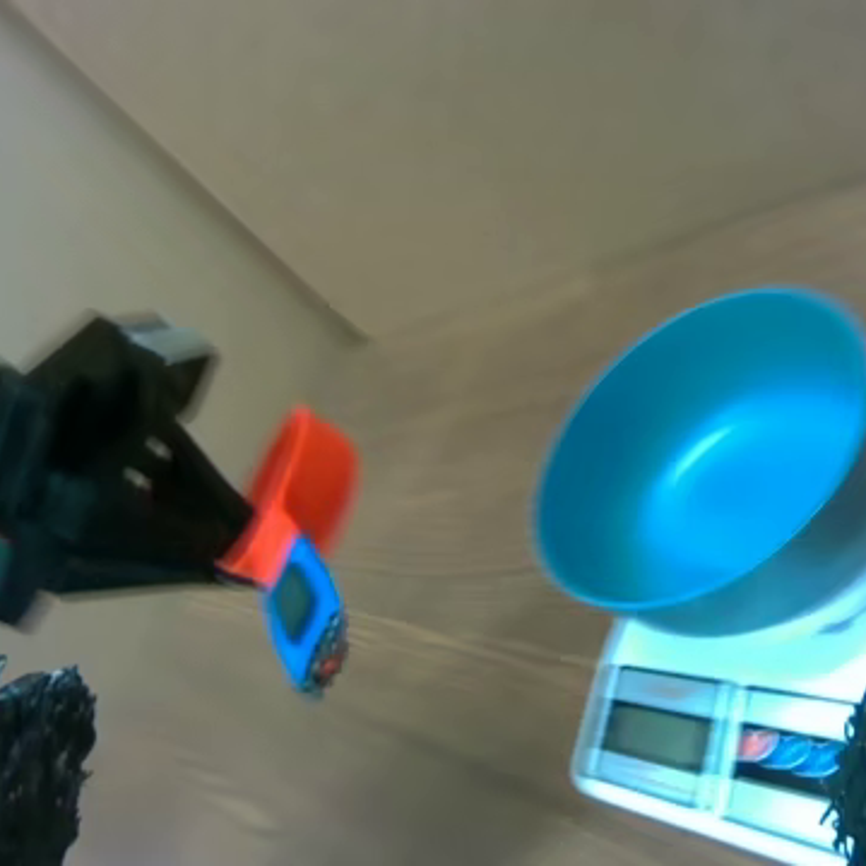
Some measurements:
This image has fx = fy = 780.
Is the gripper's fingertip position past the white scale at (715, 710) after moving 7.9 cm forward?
No
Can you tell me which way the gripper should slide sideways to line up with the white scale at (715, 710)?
Right
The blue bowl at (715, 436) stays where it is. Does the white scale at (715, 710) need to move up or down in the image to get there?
Up
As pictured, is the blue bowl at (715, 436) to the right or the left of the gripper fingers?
Right
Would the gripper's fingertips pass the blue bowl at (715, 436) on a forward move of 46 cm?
Yes
